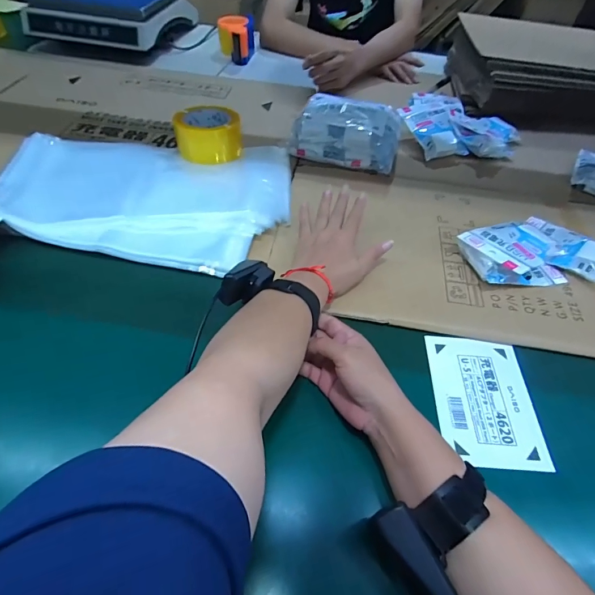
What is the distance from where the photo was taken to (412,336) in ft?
1.47

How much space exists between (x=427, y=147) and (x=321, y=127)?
0.21 meters

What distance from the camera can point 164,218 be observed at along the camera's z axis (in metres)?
0.51

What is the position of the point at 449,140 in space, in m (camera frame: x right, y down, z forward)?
(0.278, -0.289, 0.670)

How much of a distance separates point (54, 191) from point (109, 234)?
11.2 centimetres

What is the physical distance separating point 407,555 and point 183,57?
110.0 cm

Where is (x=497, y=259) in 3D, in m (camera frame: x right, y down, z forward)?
(0.261, -0.049, 0.475)

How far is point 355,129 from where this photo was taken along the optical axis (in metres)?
0.61

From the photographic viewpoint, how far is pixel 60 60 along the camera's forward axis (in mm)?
874

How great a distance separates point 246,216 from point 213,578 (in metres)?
0.46

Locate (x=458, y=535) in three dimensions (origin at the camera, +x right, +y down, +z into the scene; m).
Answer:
(0.120, 0.177, 0.272)

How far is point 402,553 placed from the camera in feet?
0.89

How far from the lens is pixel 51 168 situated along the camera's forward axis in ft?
1.78

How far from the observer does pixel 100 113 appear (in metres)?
0.71

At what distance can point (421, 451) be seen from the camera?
31.2 centimetres

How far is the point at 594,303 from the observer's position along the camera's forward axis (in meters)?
0.48

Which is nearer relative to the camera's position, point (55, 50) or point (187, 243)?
point (187, 243)

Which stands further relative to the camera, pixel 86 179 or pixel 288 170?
pixel 288 170

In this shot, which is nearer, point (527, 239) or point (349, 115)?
point (527, 239)

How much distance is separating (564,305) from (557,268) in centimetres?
6.8

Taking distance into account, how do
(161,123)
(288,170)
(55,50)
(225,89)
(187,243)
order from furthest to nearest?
1. (55,50)
2. (225,89)
3. (161,123)
4. (288,170)
5. (187,243)

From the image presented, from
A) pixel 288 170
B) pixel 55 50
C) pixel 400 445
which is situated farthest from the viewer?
pixel 55 50

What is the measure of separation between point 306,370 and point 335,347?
65 millimetres
